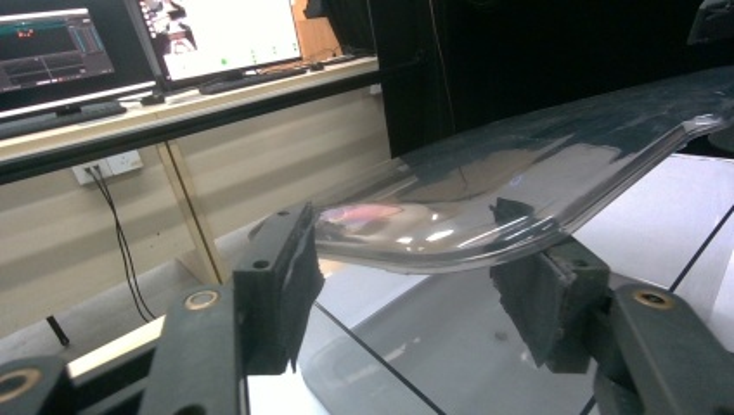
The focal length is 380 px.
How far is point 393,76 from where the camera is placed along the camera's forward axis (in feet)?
4.29

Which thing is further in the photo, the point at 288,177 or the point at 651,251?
the point at 288,177

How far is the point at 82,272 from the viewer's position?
3.723 feet

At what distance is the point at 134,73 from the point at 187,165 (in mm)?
444

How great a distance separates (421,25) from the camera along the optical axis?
129.0 centimetres

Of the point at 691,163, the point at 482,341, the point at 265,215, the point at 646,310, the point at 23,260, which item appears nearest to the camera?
the point at 646,310

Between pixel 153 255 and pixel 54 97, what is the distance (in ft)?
2.10

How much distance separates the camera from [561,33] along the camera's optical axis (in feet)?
3.57

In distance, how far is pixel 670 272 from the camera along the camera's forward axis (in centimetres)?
27.5

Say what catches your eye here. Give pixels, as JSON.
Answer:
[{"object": "black cable", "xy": [120, 230]}]

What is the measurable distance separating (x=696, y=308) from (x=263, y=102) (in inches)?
38.88

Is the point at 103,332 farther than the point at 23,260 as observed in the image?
Yes

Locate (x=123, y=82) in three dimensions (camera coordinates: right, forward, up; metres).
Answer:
(-0.900, 1.376, 0.465)

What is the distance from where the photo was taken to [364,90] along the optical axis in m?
1.68

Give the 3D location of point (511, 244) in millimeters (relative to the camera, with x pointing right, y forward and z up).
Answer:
(30, 78, -8)

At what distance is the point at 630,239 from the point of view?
0.32m

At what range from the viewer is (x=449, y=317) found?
268mm

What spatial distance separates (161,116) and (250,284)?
1287mm
